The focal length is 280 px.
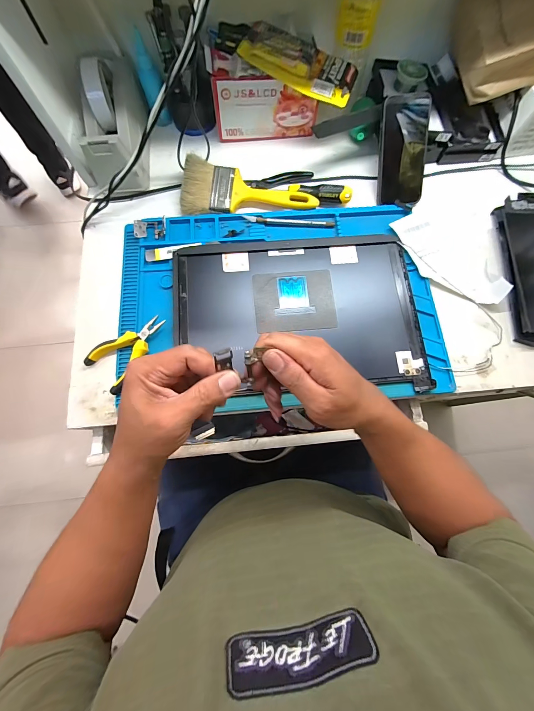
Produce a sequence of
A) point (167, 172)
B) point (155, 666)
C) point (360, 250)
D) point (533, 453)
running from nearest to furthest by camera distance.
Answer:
1. point (155, 666)
2. point (360, 250)
3. point (167, 172)
4. point (533, 453)

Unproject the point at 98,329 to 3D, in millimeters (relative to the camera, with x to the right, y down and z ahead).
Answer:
(-256, -39, 431)

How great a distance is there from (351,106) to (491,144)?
258 millimetres

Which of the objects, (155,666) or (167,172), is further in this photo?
(167,172)

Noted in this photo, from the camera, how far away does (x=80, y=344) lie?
1.354 ft

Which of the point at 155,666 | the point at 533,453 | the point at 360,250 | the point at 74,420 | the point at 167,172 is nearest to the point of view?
the point at 155,666

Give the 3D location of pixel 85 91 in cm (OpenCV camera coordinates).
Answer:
(-26.0, -37.9, 40.7)

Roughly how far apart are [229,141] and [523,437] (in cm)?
141.9

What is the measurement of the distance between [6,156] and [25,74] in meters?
1.21

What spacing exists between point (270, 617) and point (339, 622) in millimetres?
50

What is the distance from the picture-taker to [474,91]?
447 mm

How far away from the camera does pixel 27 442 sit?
3.865 feet

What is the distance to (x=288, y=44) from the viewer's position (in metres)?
0.43

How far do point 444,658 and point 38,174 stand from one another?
5.996 ft

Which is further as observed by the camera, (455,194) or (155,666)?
(455,194)

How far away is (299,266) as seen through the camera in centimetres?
44.5

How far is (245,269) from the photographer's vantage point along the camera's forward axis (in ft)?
1.45

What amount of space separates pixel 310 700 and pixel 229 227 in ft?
1.71

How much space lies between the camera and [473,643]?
0.589ft

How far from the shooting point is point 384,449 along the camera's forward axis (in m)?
0.31

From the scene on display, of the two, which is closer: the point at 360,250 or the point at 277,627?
the point at 277,627

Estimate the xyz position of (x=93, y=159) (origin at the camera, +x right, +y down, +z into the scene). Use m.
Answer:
(-0.262, -0.297, 0.429)

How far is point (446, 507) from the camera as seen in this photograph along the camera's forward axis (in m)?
0.31
